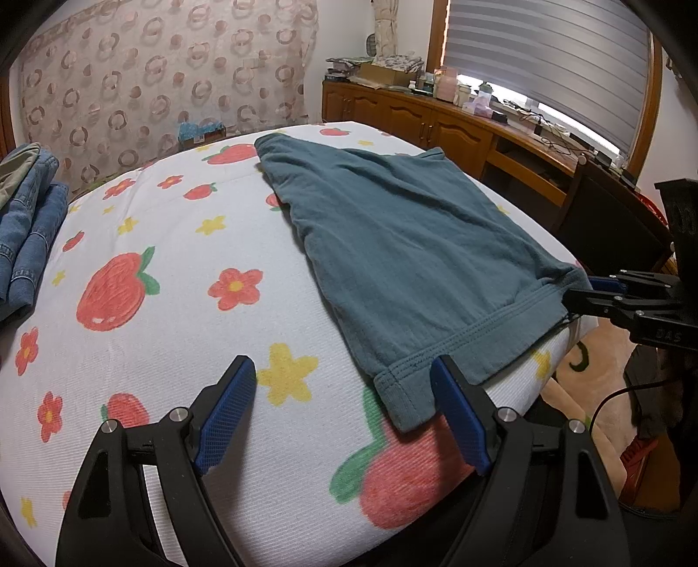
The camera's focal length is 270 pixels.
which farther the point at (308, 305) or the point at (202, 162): the point at (202, 162)
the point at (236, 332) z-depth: 13.7 cm
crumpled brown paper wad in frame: NO
